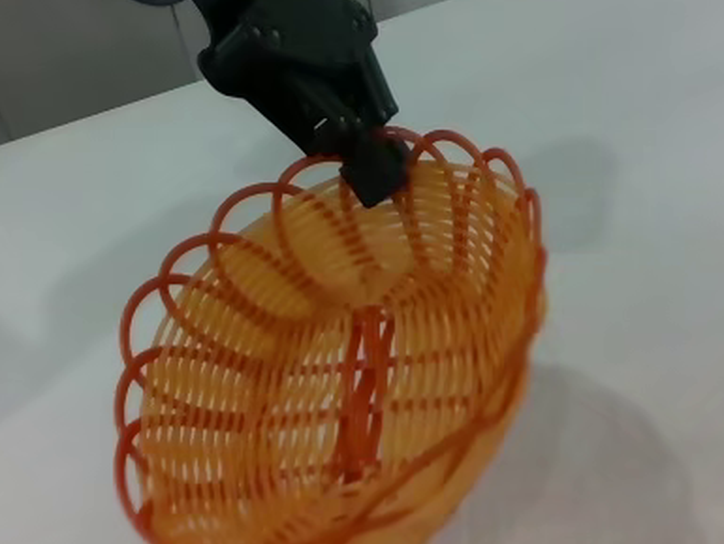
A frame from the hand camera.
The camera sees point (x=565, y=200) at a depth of 58 cm.
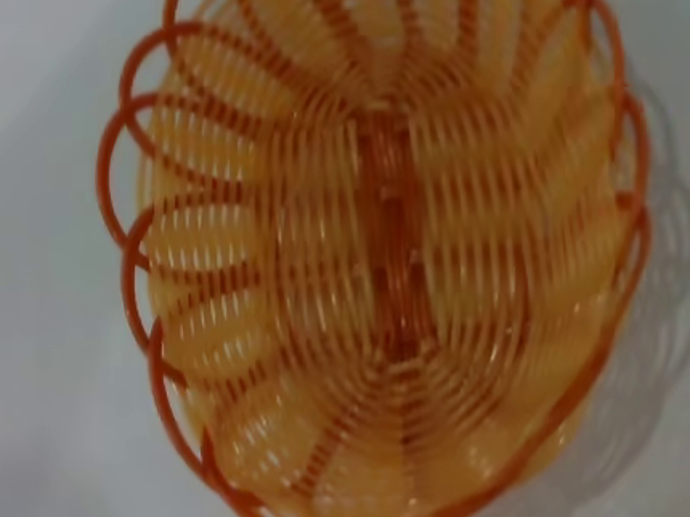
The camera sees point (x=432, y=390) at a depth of 25 cm.
